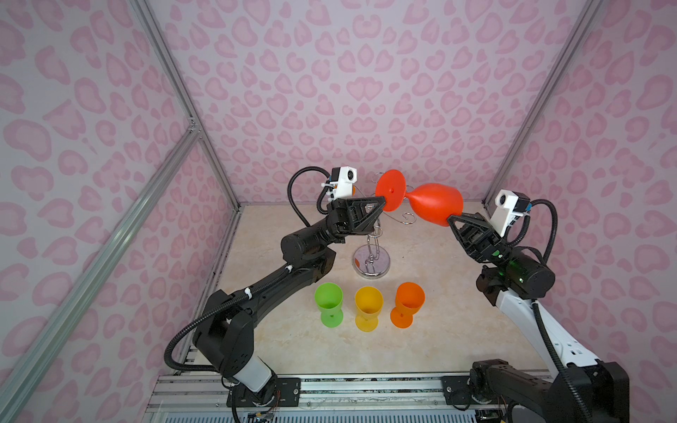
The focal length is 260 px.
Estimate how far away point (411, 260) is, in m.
1.030
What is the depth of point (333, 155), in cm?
107.5
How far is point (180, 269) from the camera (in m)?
0.889
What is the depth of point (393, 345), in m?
0.833
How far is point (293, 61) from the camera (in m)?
0.821
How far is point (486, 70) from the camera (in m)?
0.842
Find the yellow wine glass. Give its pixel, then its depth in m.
(369, 301), 0.813 m
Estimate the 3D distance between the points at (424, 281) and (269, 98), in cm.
84.7
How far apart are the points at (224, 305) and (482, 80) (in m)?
0.988
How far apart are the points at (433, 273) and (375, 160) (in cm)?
50.8
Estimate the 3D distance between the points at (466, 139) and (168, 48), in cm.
104.0
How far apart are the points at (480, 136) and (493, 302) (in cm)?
69.8
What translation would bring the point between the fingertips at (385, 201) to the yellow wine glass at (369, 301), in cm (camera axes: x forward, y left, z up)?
33.0, 0.3, -27.9
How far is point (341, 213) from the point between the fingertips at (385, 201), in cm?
8.7
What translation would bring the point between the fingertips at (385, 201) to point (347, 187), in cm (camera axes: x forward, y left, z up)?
5.2, 6.9, 3.3
